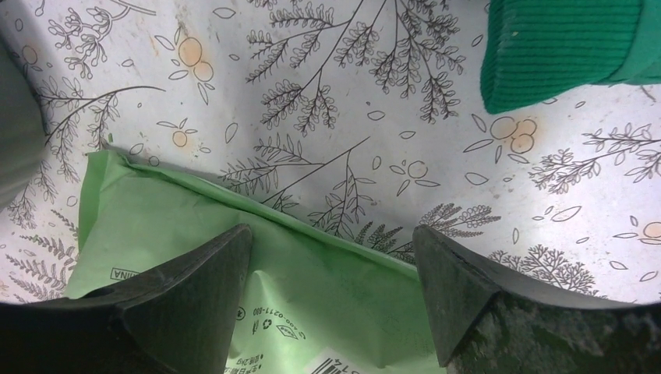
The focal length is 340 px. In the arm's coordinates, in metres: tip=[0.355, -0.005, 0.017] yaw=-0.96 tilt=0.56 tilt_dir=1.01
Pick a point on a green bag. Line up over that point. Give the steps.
Green bag: at (334, 304)
Spot straight below the gripper: (338, 219)
Error right in the picture ≈ 0.004 m
Error up in the picture ≈ -0.028 m
Picture right, in the arm's axes = (cos(yaw), sin(yaw)) = (cos(-0.96), sin(-0.96)) = (0.574, -0.819)
Picture up, in the arm's axes = (-sin(yaw), cos(yaw)) = (0.819, 0.574)
Move = error right × picture right + error up × picture up = 0.004 × (0.574, -0.819) + (-0.028) × (0.819, 0.574) = (-0.021, -0.019) m
New position = tip + move = (0.355, -0.005) + (-0.021, -0.019) = (0.334, -0.024) m
Length of the move = √((-0.021)² + (-0.019)²) = 0.028 m
Lined up before the move (within 0.02 m)? 0.028 ≥ 0.02, so no
